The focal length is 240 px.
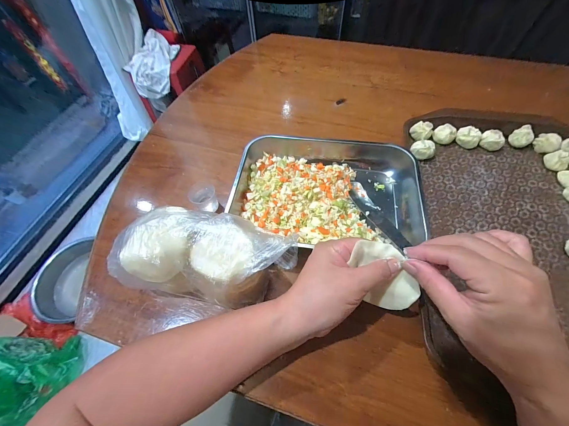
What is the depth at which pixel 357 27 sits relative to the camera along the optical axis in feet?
3.743

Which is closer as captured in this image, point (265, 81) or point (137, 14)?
point (265, 81)

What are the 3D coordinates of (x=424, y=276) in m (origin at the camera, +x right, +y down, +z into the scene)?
(0.121, 0.055, 0.207)

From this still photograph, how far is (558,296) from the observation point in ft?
0.926

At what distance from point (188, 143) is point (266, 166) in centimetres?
17.2

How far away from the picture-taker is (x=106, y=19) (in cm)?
124.6

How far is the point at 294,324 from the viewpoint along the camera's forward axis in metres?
0.206

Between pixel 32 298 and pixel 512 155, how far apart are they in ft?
5.322

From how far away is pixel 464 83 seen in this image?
0.491 metres

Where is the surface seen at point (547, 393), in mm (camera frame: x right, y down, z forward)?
(172, 118, 157)

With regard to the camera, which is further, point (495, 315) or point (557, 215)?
point (557, 215)

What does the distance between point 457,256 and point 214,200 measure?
11.70 inches

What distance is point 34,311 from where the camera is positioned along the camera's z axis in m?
0.998

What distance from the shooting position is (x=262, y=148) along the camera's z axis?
1.300 feet

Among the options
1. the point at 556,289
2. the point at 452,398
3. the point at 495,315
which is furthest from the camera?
the point at 556,289

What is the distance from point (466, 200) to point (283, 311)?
0.317 m

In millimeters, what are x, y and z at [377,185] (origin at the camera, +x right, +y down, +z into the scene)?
(145, -44, 374)

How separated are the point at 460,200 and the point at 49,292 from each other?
1.510 metres

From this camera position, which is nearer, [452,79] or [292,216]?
[292,216]

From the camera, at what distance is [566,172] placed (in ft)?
1.176

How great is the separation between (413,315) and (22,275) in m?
1.641

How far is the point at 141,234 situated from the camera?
25.0cm

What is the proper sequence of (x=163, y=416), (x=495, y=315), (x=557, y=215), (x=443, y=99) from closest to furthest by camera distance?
(x=495, y=315)
(x=163, y=416)
(x=557, y=215)
(x=443, y=99)
